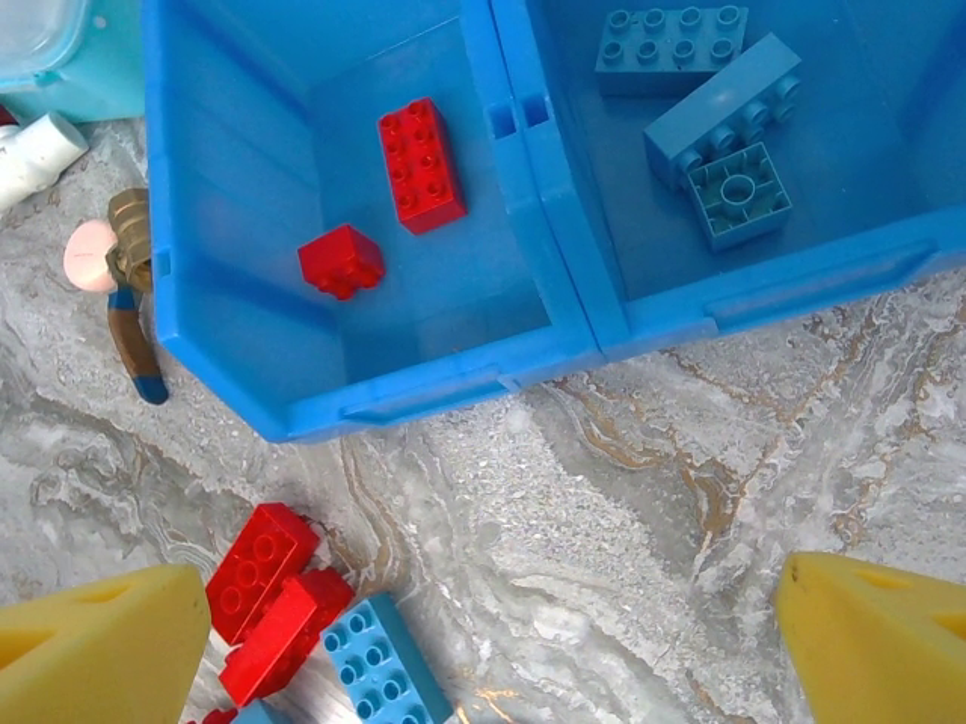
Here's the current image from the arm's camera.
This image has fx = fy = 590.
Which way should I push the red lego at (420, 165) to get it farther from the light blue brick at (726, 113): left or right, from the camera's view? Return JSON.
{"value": "left"}
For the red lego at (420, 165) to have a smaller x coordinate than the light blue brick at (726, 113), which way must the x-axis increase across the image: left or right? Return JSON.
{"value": "right"}
